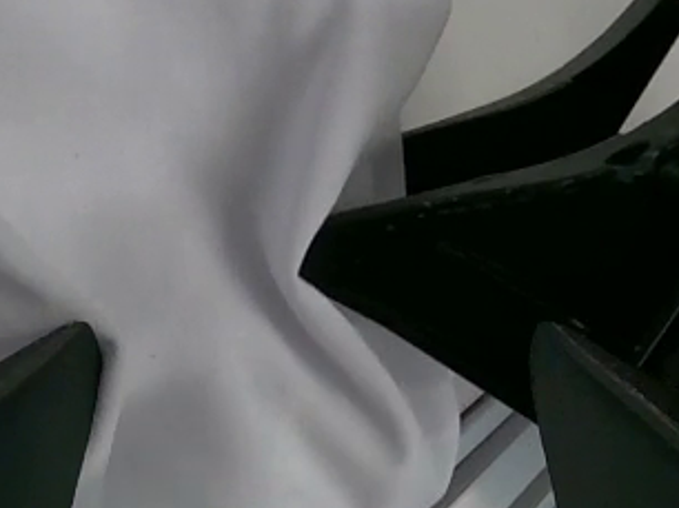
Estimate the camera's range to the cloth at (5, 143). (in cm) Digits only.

15.7

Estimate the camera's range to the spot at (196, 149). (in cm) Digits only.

19.2

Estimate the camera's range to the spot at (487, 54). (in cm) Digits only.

35.8

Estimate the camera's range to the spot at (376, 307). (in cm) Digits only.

19.6

